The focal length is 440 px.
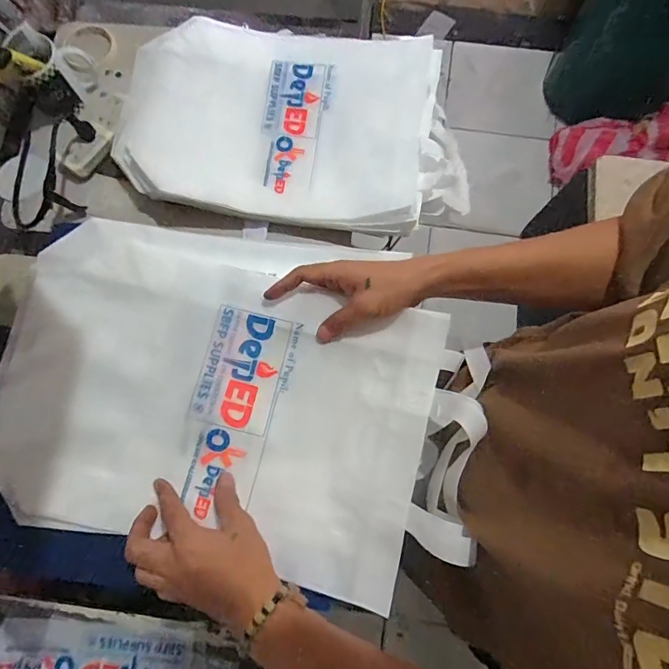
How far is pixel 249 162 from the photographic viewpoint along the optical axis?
0.631 metres

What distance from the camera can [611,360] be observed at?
0.938 ft

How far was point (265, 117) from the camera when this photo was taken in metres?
0.642

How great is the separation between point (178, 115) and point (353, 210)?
0.968 ft

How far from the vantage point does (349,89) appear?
64.5 centimetres

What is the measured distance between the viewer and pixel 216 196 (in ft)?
1.985

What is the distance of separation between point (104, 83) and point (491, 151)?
48.78 inches

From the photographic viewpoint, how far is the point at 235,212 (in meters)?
0.617

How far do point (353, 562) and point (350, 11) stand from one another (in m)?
0.959

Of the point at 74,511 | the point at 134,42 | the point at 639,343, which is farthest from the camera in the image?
the point at 134,42

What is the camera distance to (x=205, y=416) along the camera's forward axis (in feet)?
1.497

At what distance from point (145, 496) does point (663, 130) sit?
166.4cm

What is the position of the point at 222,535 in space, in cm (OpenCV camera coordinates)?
(-10.1, 17.8, 38.9)

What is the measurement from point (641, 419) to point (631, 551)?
71 millimetres

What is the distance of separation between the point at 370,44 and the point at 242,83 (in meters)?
0.203

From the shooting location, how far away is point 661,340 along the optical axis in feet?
0.827

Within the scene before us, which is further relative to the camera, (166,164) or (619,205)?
(619,205)

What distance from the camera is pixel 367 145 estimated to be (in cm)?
62.5

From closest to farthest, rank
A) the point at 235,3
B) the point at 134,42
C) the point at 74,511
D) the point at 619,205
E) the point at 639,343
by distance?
1. the point at 639,343
2. the point at 74,511
3. the point at 134,42
4. the point at 235,3
5. the point at 619,205

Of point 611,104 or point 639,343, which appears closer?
point 639,343

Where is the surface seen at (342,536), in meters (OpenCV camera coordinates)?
(0.006, 0.198, 0.434)

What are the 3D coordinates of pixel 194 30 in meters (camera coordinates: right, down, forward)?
(-0.216, -0.466, 0.649)

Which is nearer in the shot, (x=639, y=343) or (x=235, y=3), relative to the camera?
(x=639, y=343)
